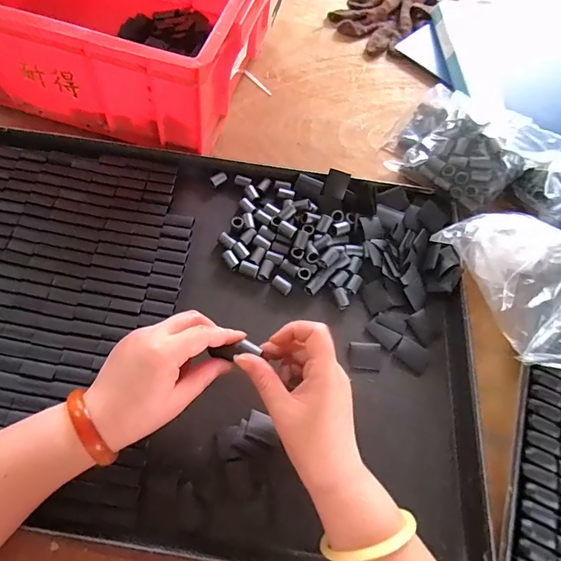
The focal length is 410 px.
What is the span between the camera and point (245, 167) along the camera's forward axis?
49.2cm

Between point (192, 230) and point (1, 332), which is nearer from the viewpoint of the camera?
point (1, 332)

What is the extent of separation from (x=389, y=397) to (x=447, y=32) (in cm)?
54.6

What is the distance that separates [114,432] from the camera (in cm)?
29.6

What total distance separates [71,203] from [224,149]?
198mm

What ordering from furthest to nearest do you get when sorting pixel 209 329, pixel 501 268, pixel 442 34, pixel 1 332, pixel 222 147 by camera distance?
pixel 442 34 > pixel 222 147 > pixel 501 268 > pixel 1 332 > pixel 209 329

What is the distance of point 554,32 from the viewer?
2.184 feet

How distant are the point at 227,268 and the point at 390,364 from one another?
0.193 meters

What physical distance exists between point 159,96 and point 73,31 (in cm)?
10.0

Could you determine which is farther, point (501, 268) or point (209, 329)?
point (501, 268)

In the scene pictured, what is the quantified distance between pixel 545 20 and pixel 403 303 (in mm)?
572

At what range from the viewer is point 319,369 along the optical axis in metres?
0.321

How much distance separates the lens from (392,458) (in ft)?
1.324

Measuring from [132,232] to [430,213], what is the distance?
341mm

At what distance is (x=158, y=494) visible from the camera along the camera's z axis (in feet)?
1.152

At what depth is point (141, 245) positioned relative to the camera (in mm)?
432

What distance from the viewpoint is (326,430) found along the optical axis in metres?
0.310

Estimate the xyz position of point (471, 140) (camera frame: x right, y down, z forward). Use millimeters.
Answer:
(216, -162, 494)

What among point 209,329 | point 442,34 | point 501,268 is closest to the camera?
point 209,329

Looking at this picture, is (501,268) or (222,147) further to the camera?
(222,147)

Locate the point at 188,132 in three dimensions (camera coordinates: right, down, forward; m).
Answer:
(-0.108, -0.172, 0.460)

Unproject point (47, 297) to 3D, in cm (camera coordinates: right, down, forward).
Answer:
(-23.7, 1.7, 39.5)

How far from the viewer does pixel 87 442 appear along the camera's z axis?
289 millimetres
